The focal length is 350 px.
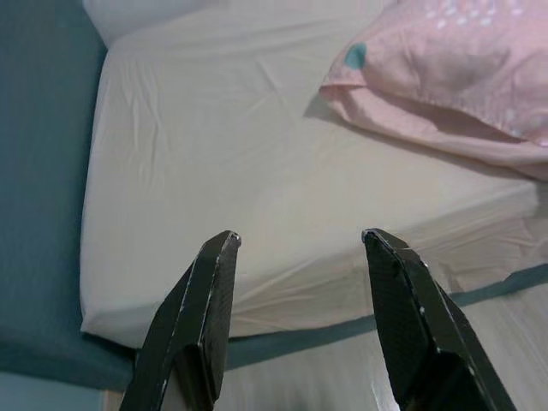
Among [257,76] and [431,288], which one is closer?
[431,288]

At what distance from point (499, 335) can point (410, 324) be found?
36.42 inches

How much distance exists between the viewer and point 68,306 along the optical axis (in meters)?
0.540

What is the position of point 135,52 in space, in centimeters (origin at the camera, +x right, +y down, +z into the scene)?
(-37.1, -40.1, 91.5)

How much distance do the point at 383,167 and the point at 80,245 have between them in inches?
20.65

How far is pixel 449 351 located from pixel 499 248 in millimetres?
566

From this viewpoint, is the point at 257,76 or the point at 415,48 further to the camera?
the point at 257,76

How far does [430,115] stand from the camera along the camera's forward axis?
0.520m

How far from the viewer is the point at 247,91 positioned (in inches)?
28.55

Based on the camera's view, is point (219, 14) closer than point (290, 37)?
No

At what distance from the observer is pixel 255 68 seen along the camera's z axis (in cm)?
76.9

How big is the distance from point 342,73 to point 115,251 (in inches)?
18.09

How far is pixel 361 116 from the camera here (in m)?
0.555

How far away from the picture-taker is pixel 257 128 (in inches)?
25.42

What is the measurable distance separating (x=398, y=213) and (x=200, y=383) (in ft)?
1.505

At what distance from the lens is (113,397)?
76.7 centimetres

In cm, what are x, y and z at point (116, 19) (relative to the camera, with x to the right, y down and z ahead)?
(-45.4, -52.5, 98.2)

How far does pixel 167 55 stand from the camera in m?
0.877

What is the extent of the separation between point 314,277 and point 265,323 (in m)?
0.156

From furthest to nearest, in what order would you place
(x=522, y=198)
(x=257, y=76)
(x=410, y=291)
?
(x=257, y=76), (x=522, y=198), (x=410, y=291)

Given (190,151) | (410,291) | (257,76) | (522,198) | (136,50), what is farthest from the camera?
(136,50)

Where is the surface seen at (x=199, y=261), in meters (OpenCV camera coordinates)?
(-0.019, 0.014, 0.087)

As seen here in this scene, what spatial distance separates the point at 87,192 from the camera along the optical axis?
65.1 cm
